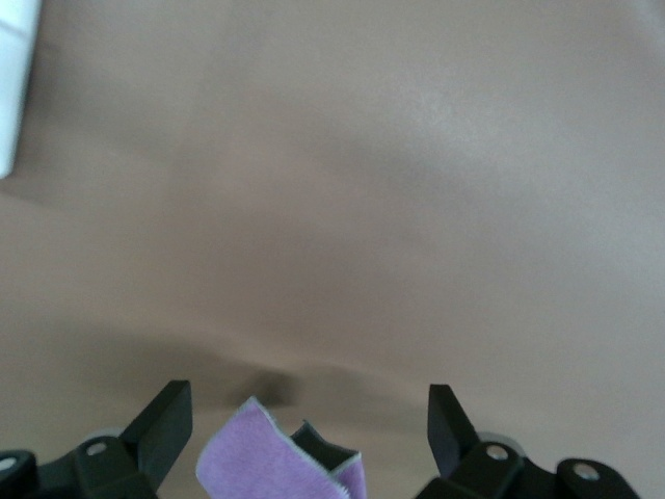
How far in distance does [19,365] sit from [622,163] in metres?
0.633

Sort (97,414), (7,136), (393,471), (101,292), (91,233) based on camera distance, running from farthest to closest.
(393,471), (97,414), (101,292), (91,233), (7,136)

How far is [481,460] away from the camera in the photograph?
0.103 metres

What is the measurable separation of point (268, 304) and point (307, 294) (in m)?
0.040

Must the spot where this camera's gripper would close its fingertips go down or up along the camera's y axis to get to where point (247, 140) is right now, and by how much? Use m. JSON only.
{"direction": "up", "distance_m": 0.156}

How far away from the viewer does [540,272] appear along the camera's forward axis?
17.80 inches

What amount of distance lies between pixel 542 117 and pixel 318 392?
1.222ft

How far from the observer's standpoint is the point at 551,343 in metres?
0.506

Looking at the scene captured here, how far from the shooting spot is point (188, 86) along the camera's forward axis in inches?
12.08

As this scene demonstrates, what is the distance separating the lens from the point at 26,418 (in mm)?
415

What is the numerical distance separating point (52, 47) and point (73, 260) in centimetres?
16.9

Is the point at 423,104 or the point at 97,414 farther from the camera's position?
the point at 97,414

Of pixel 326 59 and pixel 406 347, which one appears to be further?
pixel 406 347

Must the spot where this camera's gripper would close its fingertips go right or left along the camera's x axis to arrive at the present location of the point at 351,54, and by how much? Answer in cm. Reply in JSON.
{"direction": "right", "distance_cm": 2.3}

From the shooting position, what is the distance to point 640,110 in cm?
38.5

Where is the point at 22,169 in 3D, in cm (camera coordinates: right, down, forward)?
(-24.5, -6.6, 31.1)

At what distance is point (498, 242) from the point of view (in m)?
0.424

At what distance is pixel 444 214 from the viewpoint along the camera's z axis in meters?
0.397

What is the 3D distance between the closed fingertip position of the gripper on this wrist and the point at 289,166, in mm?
232

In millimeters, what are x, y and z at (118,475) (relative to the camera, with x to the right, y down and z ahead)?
(-51, 52, 94)

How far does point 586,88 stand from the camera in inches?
14.42

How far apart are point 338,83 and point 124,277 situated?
0.255 meters

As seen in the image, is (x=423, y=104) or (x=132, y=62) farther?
(x=423, y=104)

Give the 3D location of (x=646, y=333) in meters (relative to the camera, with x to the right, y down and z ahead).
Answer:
(0.415, 0.106, 0.533)

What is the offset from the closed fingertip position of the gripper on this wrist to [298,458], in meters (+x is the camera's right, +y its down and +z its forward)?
(-0.017, 0.087, 0.127)

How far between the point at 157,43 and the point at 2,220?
7.61 inches

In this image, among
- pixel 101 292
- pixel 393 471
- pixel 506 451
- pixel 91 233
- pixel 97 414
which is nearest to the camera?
pixel 506 451
